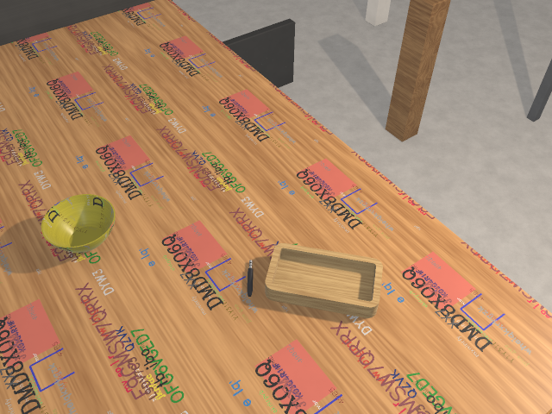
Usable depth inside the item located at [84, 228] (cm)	3.7
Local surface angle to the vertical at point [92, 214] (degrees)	36
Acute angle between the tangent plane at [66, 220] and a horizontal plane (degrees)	55
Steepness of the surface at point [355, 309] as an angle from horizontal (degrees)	89
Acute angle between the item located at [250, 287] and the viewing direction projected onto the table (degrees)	1
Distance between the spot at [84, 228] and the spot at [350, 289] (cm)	35.6
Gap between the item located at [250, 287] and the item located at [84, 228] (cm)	17.6
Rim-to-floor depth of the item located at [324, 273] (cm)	1.5
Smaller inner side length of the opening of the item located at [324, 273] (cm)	5.5
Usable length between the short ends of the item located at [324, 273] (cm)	11.8
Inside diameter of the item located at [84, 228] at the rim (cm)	8.7
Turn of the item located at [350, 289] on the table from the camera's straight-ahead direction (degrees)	78
